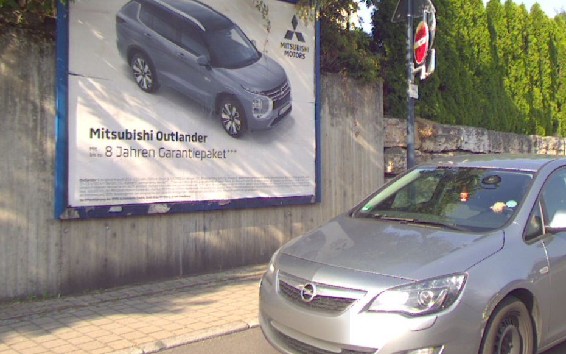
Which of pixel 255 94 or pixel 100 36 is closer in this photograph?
pixel 100 36

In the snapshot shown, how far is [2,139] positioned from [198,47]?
7.90 feet

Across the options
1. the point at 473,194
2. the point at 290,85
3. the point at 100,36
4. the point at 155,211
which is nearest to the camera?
the point at 473,194

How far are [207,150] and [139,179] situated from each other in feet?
3.04

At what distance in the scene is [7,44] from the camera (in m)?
5.79

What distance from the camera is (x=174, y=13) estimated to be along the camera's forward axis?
6.83m

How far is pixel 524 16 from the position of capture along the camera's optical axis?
1433cm

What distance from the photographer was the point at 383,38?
1083cm

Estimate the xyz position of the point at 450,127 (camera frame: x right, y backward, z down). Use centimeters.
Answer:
(310, -1113, -88)

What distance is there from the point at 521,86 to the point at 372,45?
473 centimetres

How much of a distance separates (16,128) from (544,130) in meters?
12.3

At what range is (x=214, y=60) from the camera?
720 centimetres

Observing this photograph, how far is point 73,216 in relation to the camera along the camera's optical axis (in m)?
6.07

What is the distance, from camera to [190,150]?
23.0 ft

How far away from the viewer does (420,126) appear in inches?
408

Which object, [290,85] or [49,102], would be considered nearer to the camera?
[49,102]

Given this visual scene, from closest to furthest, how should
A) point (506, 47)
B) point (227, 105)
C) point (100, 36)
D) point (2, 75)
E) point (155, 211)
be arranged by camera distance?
point (2, 75), point (100, 36), point (155, 211), point (227, 105), point (506, 47)

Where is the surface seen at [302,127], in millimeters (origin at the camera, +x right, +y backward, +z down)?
(273, -8288, -656)

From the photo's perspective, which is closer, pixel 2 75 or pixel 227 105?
pixel 2 75

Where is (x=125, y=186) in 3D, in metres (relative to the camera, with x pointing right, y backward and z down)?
(-1.68, -6.46, 0.10)

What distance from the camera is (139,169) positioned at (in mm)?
6576

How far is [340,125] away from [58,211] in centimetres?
435

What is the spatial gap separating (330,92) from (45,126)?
166 inches
